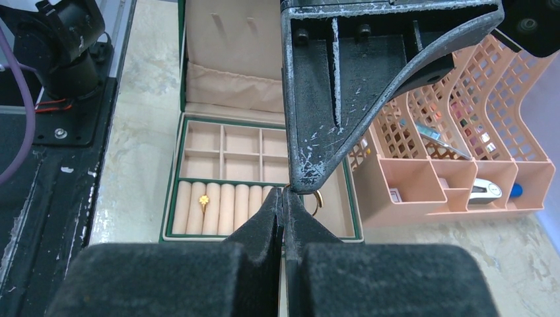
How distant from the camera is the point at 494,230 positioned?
472 mm

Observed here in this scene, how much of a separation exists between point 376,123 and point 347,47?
398mm

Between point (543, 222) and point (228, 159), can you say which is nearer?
point (228, 159)

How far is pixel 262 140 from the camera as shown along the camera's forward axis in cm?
39.3

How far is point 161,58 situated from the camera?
1.594 feet

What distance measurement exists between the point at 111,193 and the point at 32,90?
186mm

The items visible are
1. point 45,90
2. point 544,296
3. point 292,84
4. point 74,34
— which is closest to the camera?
point 292,84

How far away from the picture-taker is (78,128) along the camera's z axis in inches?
14.72

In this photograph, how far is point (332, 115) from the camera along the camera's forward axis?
13.2cm

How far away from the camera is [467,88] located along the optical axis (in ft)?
1.680

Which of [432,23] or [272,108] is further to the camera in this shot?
[272,108]

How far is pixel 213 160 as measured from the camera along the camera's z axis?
14.38 inches

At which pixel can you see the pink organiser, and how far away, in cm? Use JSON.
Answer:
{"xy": [462, 179], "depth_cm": 42.3}

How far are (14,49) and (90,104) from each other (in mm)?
99

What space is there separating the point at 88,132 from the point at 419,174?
1.491 feet

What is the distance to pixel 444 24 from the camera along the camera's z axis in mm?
133

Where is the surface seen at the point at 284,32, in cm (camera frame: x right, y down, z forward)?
(-0.1, -5.8, 12.6)

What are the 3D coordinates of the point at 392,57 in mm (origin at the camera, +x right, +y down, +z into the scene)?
(51, -50, 136)
